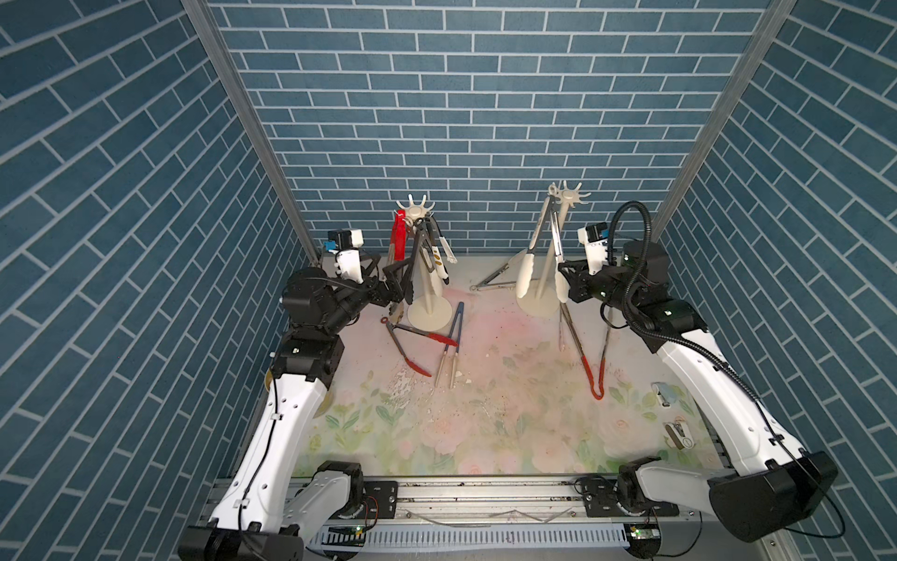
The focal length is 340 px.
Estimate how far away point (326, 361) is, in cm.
50.7
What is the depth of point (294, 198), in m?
1.083
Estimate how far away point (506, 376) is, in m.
0.949
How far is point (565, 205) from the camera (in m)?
0.813
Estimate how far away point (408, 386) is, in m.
0.920
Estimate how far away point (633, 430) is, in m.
0.861
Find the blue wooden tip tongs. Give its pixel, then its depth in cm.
(460, 305), 108.1 cm
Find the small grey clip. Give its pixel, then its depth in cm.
(675, 435), 82.2 cm
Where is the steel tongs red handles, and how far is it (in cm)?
(599, 395), 90.2 cm
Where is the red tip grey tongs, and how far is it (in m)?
(443, 339), 0.999 m
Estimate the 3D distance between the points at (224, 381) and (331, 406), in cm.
24.7
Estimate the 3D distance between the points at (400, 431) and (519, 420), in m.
0.299
